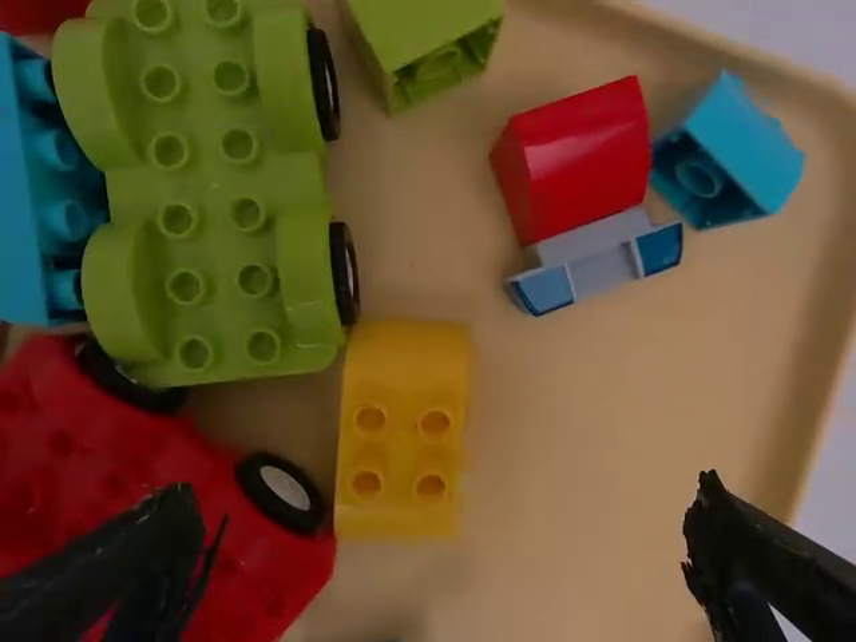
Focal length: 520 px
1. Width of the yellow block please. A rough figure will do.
3 cm
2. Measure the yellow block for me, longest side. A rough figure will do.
6 cm
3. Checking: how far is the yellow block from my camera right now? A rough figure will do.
13 cm
